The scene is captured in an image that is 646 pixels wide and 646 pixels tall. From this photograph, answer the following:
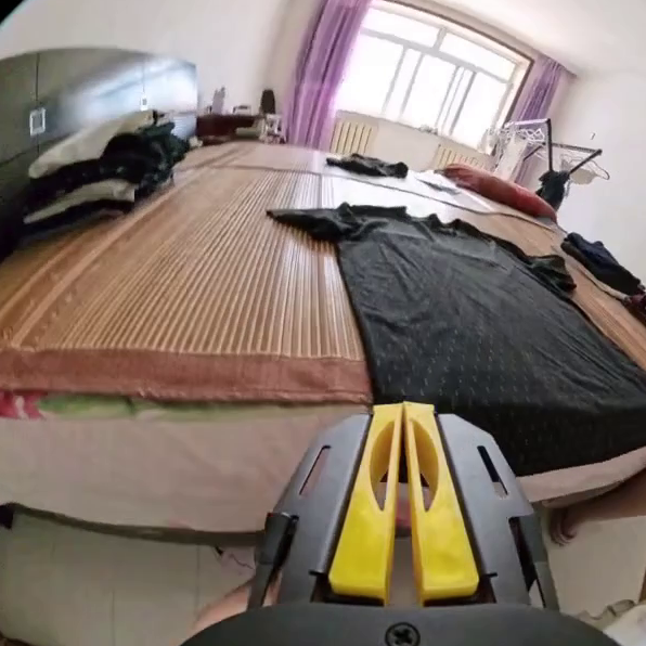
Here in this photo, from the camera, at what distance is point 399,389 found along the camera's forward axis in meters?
0.40

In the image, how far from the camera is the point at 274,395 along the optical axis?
0.39 m

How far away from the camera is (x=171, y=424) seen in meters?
0.37

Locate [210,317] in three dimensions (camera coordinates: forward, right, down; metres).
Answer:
(0.511, -0.187, -0.016)

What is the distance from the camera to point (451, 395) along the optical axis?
0.39 m

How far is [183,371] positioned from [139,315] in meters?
0.17

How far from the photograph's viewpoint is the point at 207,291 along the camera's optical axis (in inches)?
22.47

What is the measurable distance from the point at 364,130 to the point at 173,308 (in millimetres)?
5849

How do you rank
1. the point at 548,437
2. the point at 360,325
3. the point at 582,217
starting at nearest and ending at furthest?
the point at 548,437
the point at 360,325
the point at 582,217

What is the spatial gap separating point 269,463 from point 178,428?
13.0cm

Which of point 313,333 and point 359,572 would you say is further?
point 313,333

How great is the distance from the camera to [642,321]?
81.2cm

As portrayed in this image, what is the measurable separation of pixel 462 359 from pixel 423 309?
0.482 ft

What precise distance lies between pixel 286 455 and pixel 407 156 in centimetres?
619.1

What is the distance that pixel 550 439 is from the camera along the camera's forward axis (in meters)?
0.36

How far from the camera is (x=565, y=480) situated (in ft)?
1.15

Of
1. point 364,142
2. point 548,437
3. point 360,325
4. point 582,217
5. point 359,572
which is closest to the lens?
point 359,572

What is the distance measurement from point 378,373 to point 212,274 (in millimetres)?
396

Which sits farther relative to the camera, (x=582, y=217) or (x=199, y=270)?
(x=582, y=217)

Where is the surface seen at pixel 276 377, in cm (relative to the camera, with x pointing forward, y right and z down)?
(41.9, -6.4, 7.2)

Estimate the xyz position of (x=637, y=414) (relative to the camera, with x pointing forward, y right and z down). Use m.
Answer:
(0.378, 0.631, 0.143)

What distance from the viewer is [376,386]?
0.41 metres

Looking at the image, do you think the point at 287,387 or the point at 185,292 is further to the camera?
the point at 185,292
